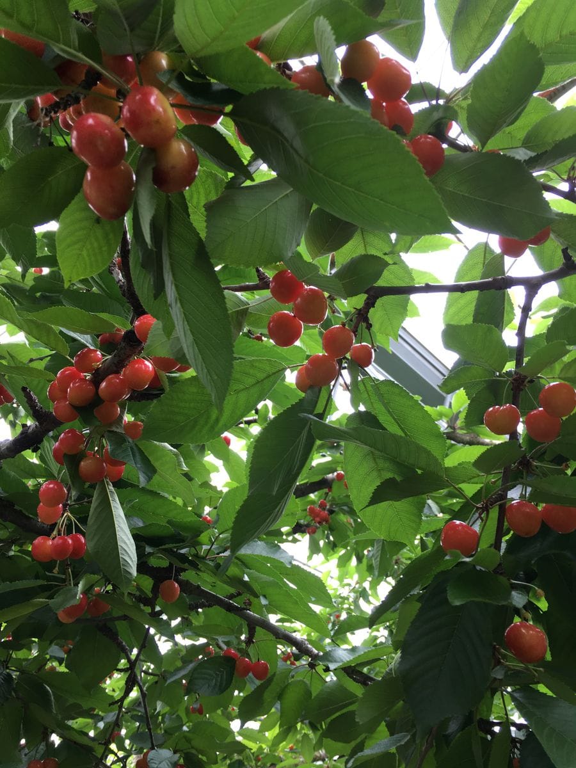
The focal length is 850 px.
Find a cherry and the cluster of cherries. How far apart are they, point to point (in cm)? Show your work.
Cherry: pixel (148, 116), depth ≈ 29.3 cm
Cluster of cherries: pixel (311, 315), depth ≈ 49.9 cm
Difference in the image plane ≈ 8.1 cm
Depth difference = 49.9 − 29.3 = 20.6 cm
Distance = √(difference in the image plane² + depth difference²) = √(8.1² + 20.6²) = 22.1 cm
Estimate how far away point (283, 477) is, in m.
0.46
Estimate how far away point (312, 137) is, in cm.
29.2
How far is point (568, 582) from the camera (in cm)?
50.5
